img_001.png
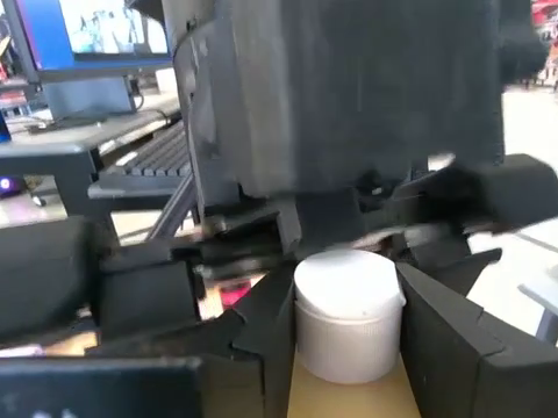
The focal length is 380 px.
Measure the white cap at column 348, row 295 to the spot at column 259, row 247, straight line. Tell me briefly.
Roughly 1.6 in in a straight line.

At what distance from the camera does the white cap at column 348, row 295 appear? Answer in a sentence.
That's 3.3 in.

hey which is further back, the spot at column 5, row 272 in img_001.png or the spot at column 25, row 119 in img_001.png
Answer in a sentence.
The spot at column 25, row 119 in img_001.png is the farther one.

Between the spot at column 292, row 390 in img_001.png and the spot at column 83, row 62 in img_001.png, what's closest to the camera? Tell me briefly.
The spot at column 292, row 390 in img_001.png, it seems.

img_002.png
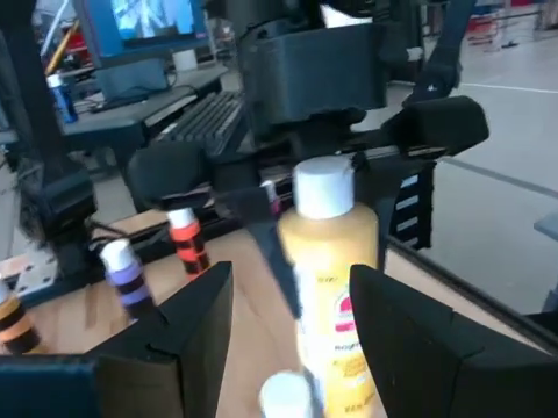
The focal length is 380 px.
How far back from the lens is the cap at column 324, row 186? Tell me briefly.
Looks like 6.8 in.

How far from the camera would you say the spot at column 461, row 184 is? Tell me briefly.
Looks like 89.0 in.

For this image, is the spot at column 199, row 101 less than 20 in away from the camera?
No.

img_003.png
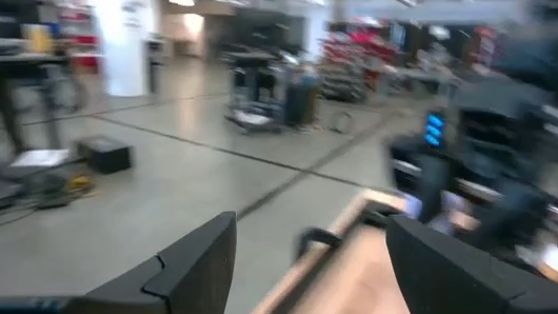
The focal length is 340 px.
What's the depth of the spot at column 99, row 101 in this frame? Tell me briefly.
Maybe 203.5 in.

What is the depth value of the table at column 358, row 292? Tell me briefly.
Somewhere near 19.7 in.

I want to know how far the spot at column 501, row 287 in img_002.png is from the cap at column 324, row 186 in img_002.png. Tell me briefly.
Around 62.5 in.

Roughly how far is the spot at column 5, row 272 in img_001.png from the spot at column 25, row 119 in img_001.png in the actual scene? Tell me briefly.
Just about 36.1 in.

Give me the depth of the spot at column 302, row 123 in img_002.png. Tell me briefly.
Close to 7.4 in.

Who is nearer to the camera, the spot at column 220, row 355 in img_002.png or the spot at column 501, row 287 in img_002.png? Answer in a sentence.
The spot at column 220, row 355 in img_002.png is the nearer one.

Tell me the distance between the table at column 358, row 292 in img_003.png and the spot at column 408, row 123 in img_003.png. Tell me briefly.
About 190.3 in apart.

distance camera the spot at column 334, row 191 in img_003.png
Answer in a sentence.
The depth is 111.0 in.

